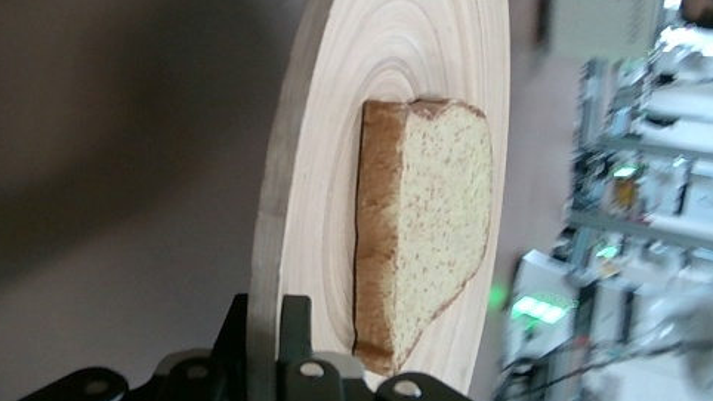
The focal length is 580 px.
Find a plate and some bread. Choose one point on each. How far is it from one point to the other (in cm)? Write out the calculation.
Plate: at (395, 24), depth ≈ 22.6 cm
Bread: at (425, 215), depth ≈ 24.3 cm
Gap across the image ≈ 7.9 cm
Depth gap = 24.3 - 22.6 = 1.7 cm
Total distance = sqrt(gap across the image^2 + depth gap^2) = sqrt(7.9^2 + 1.7^2) = 8.1 cm
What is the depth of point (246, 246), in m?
0.33
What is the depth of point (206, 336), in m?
0.31
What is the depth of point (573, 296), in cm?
109.8
